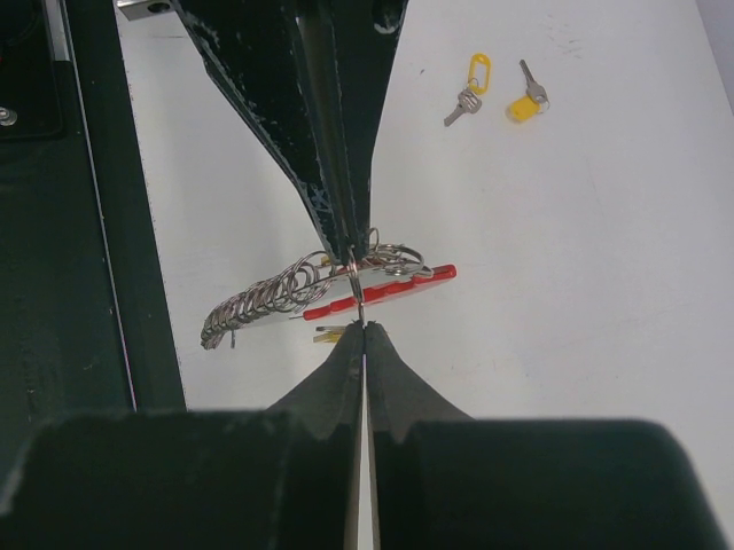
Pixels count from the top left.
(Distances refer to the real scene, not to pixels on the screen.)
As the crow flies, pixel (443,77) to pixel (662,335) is 14.3 inches.
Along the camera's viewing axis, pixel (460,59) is 18.3 inches out.
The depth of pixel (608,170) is 19.6 inches.
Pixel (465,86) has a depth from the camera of 18.1 inches.
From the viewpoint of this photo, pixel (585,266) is 18.5 inches away.
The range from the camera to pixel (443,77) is 17.9 inches.
